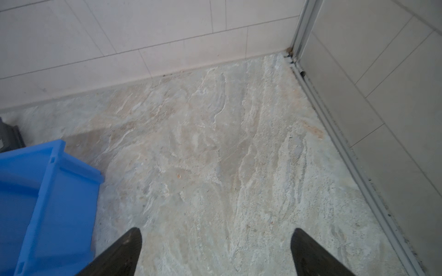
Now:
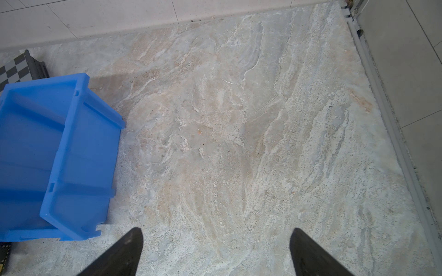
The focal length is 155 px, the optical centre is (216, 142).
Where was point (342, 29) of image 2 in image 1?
[288, 74]
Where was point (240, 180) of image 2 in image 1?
[222, 218]
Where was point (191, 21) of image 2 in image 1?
[163, 76]
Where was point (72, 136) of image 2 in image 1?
[46, 205]
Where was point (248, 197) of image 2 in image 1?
[232, 235]
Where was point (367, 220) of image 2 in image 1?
[339, 237]
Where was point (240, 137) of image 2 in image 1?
[217, 175]
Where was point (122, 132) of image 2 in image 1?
[101, 186]
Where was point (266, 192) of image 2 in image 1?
[248, 226]
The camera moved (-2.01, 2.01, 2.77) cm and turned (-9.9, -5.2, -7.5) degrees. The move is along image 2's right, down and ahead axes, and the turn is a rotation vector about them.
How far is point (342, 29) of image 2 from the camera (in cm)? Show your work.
Match in image 1: (288, 74)
Lens distortion: small, but non-square pixels can throw off triangulation
Estimated depth ≈ 36.1 cm
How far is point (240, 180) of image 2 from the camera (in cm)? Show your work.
Match in image 1: (222, 218)
Lens distortion: small, but non-square pixels can throw off triangulation
Estimated depth ≈ 28.1 cm
